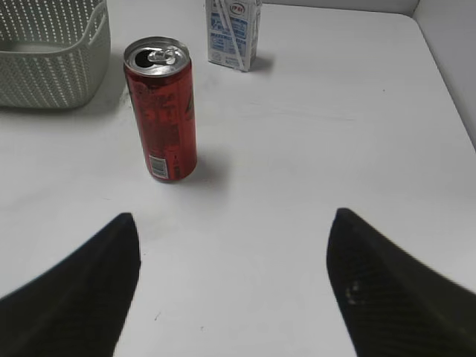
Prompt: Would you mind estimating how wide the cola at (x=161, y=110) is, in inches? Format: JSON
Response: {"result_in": 2.1}

